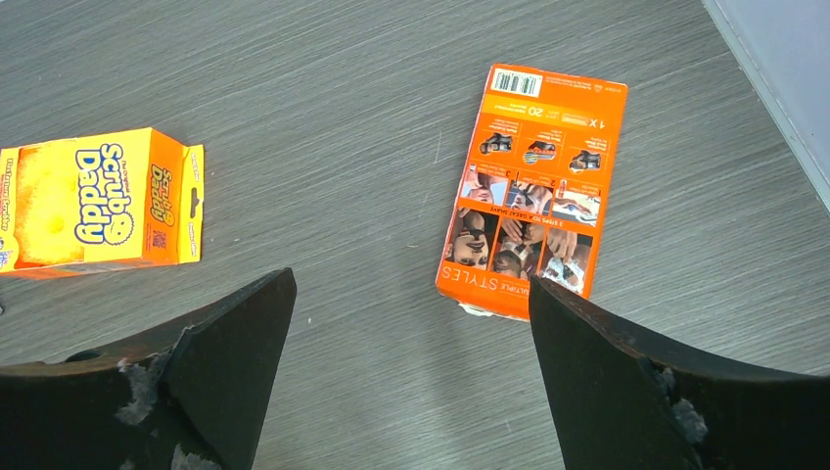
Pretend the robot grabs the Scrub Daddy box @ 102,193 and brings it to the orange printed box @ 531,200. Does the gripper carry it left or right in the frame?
right
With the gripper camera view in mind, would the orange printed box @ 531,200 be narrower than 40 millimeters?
No.
